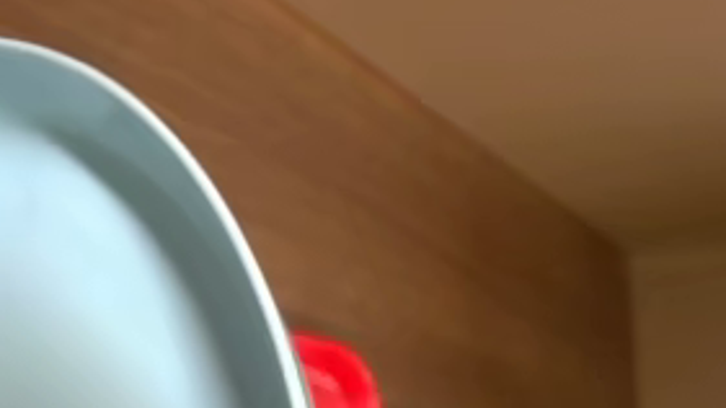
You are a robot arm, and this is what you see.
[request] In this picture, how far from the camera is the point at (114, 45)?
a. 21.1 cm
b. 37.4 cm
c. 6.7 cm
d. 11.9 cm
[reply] b
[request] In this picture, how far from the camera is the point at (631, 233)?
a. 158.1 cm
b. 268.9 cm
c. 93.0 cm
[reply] c
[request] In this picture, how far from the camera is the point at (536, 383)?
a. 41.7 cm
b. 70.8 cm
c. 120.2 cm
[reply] b
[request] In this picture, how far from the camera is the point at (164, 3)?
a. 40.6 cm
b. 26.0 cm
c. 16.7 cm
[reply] a
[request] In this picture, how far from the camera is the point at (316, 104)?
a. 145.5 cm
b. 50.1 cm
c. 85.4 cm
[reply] b
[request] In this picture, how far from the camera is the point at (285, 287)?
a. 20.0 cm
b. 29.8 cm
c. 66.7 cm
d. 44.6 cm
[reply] d
